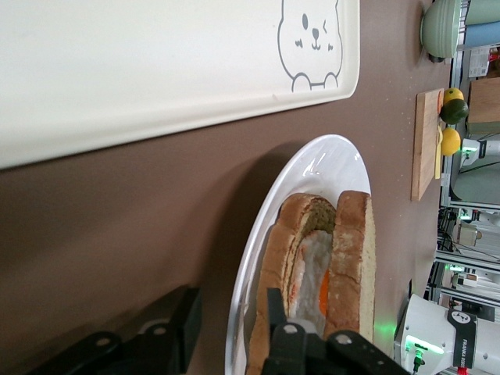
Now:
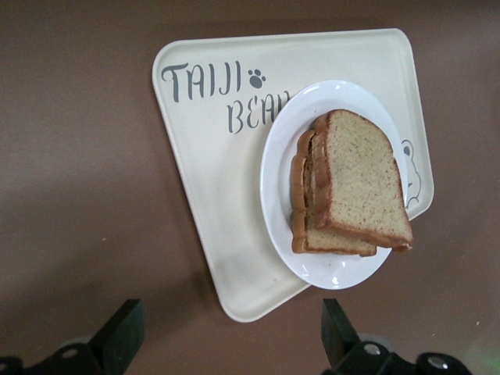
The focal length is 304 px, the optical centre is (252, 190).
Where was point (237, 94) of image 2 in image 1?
out of view
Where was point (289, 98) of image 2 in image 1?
out of view
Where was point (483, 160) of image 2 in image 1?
[394, 78]
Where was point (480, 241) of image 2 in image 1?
[382, 178]
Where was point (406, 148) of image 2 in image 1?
out of view
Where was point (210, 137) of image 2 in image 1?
out of view
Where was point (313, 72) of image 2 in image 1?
out of view
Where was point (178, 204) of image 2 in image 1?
out of view
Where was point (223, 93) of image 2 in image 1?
out of view
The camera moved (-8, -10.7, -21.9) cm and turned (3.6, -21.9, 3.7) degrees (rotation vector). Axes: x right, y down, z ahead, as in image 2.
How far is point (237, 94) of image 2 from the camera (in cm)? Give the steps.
Match in image 1: out of view, so can't triangulate
Estimated depth: about 29.4 cm
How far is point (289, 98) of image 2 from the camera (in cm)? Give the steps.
Match in image 1: out of view, so can't triangulate
Estimated depth: about 32.7 cm
